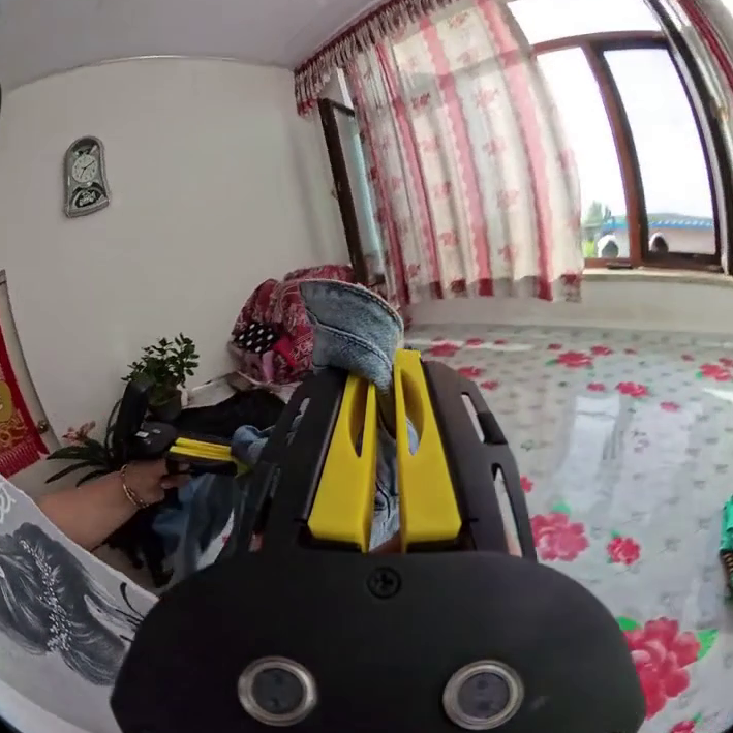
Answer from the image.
> I'd like the distance from the camera to the point at (168, 282). (Unit: metres)
1.70
> For this photo, is the point at (499, 348) or the point at (235, 265) closer to the camera?
point at (499, 348)
> What's the distance from my viewpoint to the point at (468, 349)? (Unit: metres)
1.78
> Depth to the point at (424, 112), please. (Unit: metres)
1.61
> How far into the scene is the point at (425, 113), counting from the camera? (Unit: metres)
1.61
> Estimate how far from the lens the point at (187, 302) is. (Unit: metres)
1.82
